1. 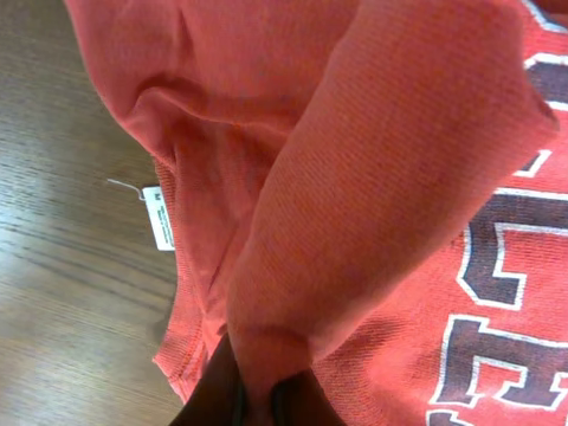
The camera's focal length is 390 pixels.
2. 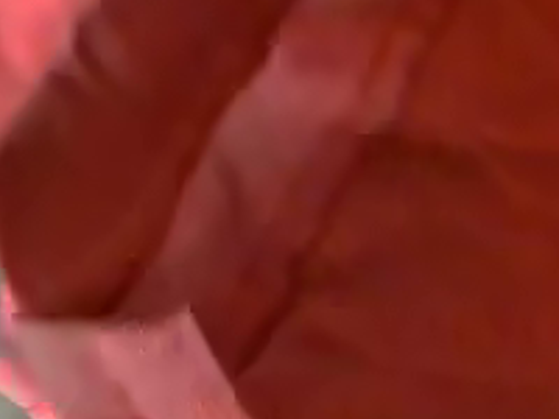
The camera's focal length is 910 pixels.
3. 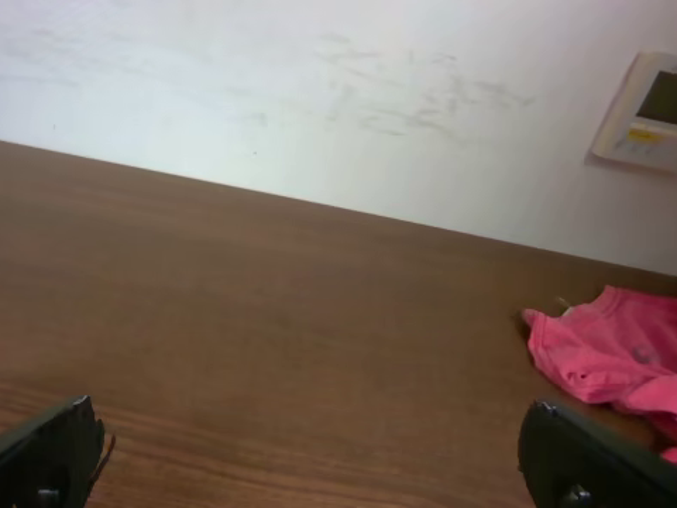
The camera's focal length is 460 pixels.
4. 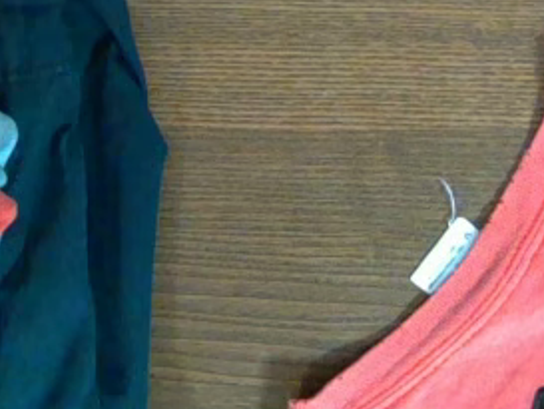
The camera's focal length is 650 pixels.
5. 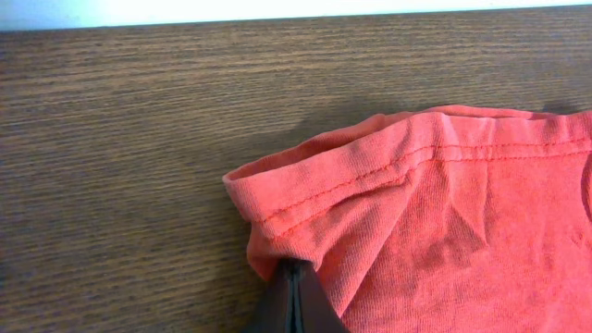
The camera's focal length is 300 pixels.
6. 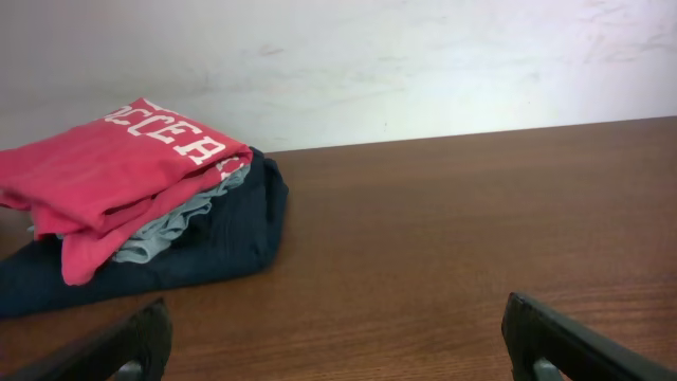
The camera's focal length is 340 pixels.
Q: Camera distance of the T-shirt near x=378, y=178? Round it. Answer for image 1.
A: 7 centimeters.
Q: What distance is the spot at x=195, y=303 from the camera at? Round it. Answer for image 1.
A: 18 centimeters.
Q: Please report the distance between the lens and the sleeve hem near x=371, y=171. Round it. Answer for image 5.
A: 11 centimeters.
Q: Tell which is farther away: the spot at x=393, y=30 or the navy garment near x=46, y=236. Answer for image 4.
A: The spot at x=393, y=30.
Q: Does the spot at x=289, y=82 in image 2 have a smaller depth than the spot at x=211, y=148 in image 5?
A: No.
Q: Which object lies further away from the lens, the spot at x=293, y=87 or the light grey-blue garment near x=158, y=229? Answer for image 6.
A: The spot at x=293, y=87.
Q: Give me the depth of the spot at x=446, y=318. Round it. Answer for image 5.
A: 11 centimeters.
